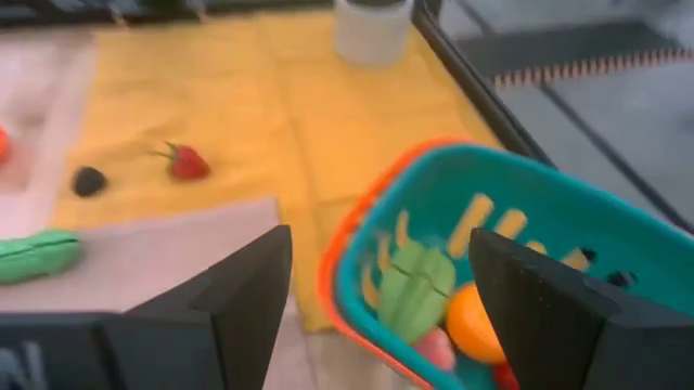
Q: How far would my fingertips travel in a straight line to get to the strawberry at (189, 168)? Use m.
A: Estimated at 0.271 m.
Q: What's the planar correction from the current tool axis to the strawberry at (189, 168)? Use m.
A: It's 0.155 m left and 0.038 m down in the gripper's frame.
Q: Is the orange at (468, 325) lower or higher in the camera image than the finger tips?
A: The orange at (468, 325) is lower in the camera image.
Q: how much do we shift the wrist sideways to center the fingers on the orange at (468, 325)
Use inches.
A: Around 2.8 in right.
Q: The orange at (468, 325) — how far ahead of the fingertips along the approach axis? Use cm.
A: Roughly 9.2 cm.
